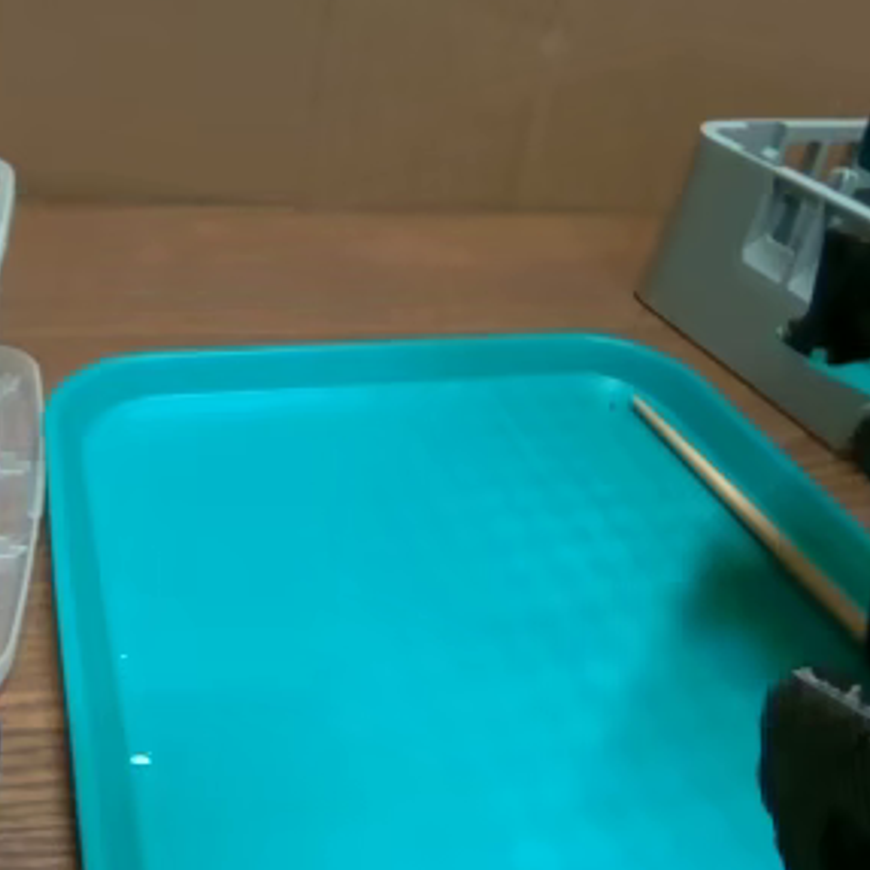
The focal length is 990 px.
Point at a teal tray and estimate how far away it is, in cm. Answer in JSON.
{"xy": [431, 625], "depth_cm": 32.8}
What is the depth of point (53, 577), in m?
0.331
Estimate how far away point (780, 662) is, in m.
0.329
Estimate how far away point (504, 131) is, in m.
0.636
